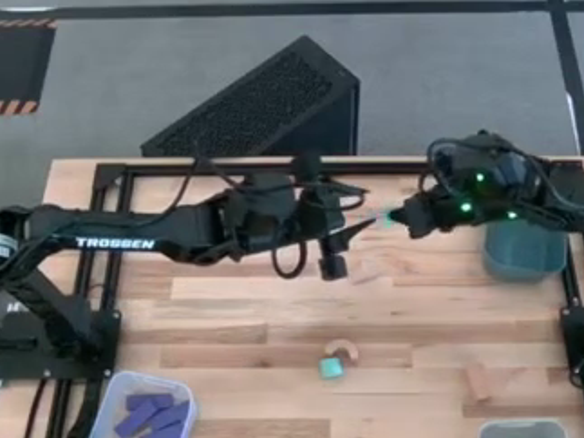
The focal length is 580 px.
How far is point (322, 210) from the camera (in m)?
0.743
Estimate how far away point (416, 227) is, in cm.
75.9
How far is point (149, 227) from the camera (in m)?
0.716
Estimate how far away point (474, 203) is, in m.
0.774
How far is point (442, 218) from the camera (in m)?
0.809
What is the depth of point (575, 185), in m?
0.704
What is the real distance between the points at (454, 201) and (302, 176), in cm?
21.4
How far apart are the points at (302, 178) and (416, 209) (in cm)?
16.9
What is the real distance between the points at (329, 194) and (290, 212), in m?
0.064
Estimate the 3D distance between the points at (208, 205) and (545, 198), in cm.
42.6
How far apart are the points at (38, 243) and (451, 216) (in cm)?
52.1
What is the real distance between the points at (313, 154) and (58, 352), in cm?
52.6
